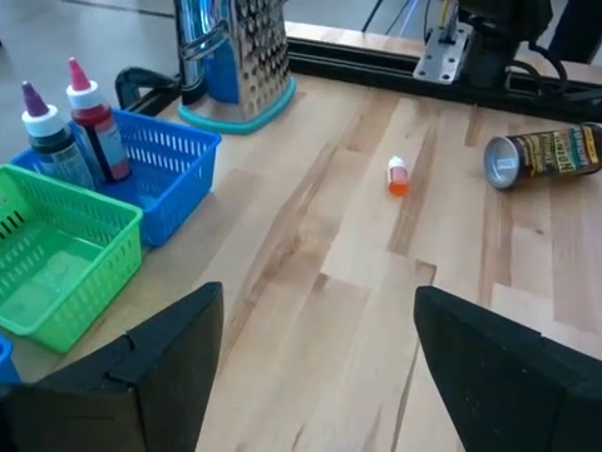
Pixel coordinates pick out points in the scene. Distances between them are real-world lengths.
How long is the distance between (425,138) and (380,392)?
301 millimetres

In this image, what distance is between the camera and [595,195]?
401 millimetres

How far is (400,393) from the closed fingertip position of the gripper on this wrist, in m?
0.187

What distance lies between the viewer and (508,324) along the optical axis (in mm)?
82

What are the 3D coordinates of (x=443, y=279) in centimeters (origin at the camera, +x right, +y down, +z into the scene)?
(11.3, 4.3, 32.8)

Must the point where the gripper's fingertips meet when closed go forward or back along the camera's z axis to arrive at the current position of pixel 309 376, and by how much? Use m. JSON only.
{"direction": "forward", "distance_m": 0.160}

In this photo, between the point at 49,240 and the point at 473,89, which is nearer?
the point at 49,240

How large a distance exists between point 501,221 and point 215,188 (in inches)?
10.61

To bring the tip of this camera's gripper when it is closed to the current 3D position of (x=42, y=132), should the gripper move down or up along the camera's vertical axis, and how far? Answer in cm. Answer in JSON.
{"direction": "up", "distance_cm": 9.4}

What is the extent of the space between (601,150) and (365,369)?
31.4 centimetres

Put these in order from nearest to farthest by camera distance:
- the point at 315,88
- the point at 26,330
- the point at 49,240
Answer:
the point at 26,330 → the point at 49,240 → the point at 315,88

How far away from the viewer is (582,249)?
1.158 ft

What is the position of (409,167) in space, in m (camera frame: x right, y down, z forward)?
(0.112, -0.061, 0.428)

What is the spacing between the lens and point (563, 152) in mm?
387

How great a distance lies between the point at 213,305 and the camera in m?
0.094

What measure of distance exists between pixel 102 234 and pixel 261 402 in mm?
190

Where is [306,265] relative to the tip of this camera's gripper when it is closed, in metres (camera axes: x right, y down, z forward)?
(-0.001, 0.012, 0.226)

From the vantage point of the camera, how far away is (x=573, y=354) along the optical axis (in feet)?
0.229

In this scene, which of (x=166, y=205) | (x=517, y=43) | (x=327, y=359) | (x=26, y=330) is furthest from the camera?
(x=517, y=43)

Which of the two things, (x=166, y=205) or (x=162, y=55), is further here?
(x=162, y=55)

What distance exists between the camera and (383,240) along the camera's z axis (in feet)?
1.169

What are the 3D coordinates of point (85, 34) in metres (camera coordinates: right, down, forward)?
(-1.519, -1.350, 2.789)

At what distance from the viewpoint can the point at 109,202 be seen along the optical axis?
0.302 m

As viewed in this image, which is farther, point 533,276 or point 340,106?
point 340,106

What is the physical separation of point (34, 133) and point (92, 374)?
326mm

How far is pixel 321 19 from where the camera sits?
9.527ft

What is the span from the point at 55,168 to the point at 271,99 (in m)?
0.252
